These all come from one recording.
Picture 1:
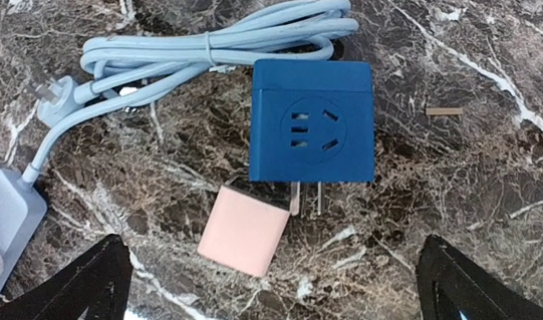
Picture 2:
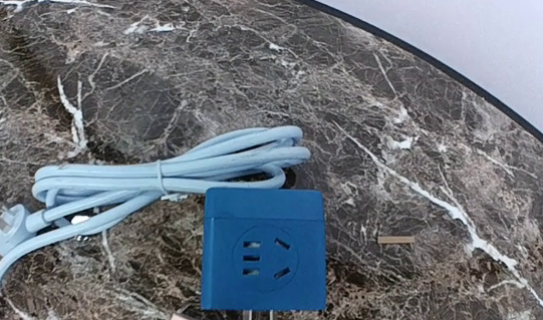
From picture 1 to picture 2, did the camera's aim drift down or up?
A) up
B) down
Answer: A)
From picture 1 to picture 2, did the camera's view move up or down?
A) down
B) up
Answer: B)
